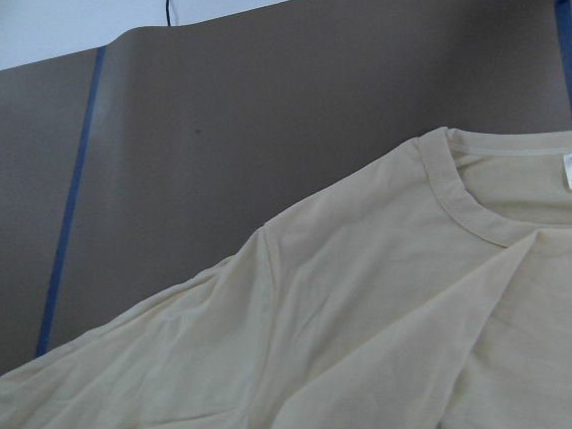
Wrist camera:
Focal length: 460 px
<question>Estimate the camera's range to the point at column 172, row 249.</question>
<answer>It's 36.0 cm away.</answer>
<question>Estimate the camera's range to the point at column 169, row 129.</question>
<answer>It's 40.2 cm away.</answer>
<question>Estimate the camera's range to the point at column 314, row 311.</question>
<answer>It's 30.6 cm away.</answer>
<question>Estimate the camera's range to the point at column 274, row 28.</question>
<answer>It's 40.0 cm away.</answer>
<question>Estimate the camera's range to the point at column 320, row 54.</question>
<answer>It's 37.5 cm away.</answer>
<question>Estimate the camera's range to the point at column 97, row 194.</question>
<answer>It's 40.5 cm away.</answer>
